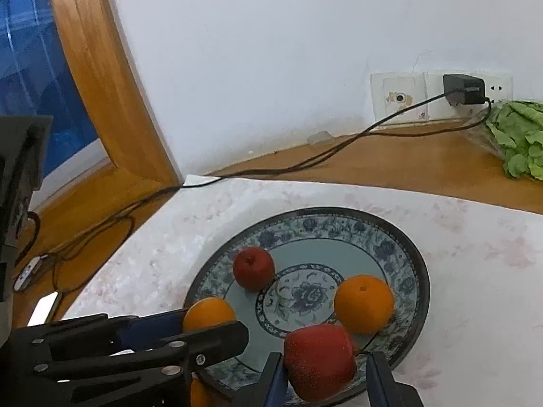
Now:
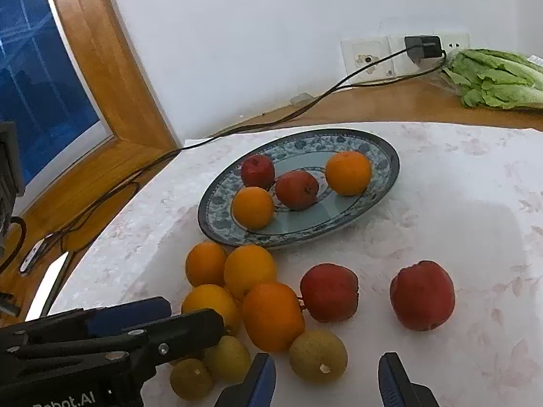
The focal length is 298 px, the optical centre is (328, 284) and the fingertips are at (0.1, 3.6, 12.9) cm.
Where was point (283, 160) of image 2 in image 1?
[287, 244]
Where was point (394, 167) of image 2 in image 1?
[423, 295]
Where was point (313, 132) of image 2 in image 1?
[327, 209]
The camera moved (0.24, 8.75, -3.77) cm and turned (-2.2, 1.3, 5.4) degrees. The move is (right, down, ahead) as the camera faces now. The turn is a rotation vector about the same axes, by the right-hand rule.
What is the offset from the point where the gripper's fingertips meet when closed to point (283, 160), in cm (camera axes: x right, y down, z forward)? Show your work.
In image 1: (287, 244)
Lens distortion: too large to triangulate
Depth by eye: about 28.6 cm
Right of the camera: about -4.6 cm
Down from the camera: about -12.8 cm
Offset = (right, down, depth) - fingertips = (-4.6, -12.8, 28.6) - (0.1, 3.6, 12.9) = (-4.7, -16.4, 15.7) cm
Would closing now pinch that exact spot? no
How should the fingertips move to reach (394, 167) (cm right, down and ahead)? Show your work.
In image 1: (423, 295)
Lens distortion: too large to triangulate
Depth by eye: about 21.3 cm
Right of the camera: about 5.1 cm
Down from the camera: about -9.1 cm
Offset = (right, down, depth) - fingertips = (5.1, -9.1, 21.3) - (0.1, 3.6, 12.9) = (5.0, -12.7, 8.4) cm
Would closing now pinch that exact spot? no
